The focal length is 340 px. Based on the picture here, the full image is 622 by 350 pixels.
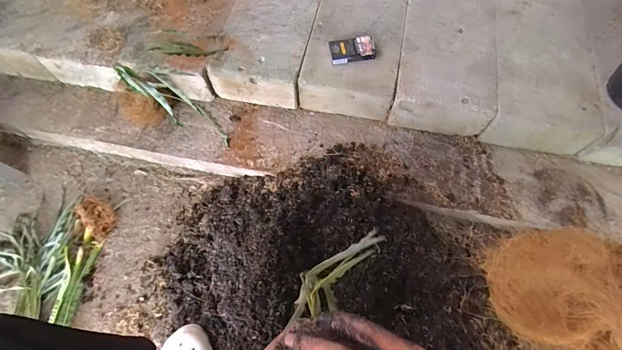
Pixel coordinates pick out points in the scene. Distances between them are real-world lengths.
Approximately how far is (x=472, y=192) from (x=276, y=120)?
1.485 feet

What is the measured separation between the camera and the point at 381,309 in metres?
0.625

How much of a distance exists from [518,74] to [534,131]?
121 mm

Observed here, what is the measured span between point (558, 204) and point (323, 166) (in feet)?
1.552

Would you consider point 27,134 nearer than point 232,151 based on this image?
No

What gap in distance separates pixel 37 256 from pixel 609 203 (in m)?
1.164

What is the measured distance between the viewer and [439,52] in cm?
71.4

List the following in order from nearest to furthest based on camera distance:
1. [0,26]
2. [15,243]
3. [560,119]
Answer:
[560,119] → [15,243] → [0,26]

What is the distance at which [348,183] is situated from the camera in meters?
0.682

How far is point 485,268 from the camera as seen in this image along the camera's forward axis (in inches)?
25.96

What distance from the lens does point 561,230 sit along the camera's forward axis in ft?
2.091

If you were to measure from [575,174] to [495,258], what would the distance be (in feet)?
0.815

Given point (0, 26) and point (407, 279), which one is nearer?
point (407, 279)

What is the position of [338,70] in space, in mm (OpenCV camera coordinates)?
(58, -221, 707)

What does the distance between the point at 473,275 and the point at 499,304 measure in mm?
64

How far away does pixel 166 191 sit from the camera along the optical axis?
0.782 m

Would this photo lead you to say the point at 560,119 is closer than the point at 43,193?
Yes

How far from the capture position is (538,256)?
2.067ft

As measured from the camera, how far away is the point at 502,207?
2.221ft

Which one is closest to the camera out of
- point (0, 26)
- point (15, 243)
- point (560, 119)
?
point (560, 119)

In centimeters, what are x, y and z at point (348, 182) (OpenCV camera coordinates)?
(7.6, 1.6, 68.1)

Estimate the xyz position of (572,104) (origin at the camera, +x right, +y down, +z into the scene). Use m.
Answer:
(0.504, -0.137, 0.648)

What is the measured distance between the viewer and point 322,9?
2.573ft
